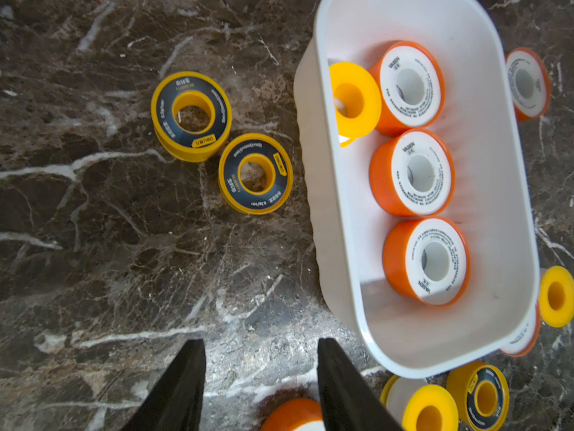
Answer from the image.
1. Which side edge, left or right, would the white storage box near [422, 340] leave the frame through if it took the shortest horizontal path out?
right
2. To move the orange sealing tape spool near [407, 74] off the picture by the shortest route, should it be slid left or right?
right
